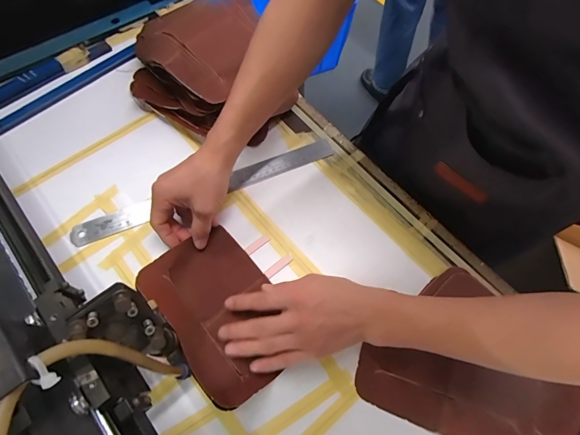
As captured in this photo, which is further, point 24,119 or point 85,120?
point 85,120

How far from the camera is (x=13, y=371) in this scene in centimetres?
17.7

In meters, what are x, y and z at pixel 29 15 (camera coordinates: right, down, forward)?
(-0.416, -0.323, 0.539)

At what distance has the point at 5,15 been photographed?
51.6 centimetres

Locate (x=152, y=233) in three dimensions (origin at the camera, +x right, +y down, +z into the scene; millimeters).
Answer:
(-179, 21, 439)

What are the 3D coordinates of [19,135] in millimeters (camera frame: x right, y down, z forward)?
(-399, -121, 497)

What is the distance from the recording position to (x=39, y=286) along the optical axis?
0.828 ft

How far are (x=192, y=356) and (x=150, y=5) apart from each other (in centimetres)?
61.5

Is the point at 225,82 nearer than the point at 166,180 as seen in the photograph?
No

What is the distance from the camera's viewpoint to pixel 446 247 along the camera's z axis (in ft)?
1.489

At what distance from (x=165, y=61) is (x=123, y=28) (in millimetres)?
227

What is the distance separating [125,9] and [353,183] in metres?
0.526

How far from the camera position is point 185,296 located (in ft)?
1.335

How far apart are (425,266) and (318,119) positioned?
10.80 inches

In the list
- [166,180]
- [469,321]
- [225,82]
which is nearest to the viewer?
[469,321]

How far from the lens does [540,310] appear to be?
288 mm

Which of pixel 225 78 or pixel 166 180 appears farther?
pixel 225 78

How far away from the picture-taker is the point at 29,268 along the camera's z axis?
10.24 inches

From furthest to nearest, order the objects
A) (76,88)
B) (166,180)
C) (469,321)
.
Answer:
(76,88) > (166,180) > (469,321)

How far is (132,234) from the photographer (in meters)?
0.439

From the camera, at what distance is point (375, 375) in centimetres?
38.2

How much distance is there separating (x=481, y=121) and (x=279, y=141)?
0.877 ft

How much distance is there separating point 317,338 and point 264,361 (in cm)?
6.4
